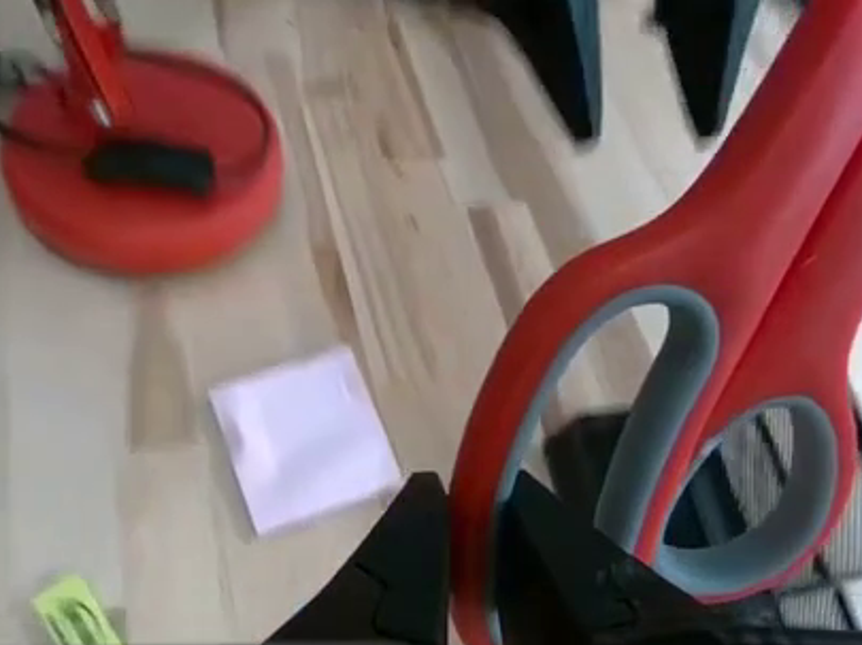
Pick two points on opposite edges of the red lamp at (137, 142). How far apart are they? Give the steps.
Physical size ~ 14.2 cm
Edge pixels: (14, 113), (279, 177)
Size in pixels = sqrt((279 - 14)**2 + (177 - 113)**2) = 273 px
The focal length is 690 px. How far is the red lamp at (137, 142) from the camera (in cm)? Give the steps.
Distance from the camera = focal length * physical size / size in pixels = 690 * 14.2 / 273 = 35.9 cm
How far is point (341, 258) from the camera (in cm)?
40.1
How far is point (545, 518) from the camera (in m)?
0.085
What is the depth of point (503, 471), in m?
0.090
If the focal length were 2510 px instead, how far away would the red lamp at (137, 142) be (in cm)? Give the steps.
Distance from the camera = focal length * physical size / size in pixels = 2510 * 14.2 / 273 = 130.6 cm
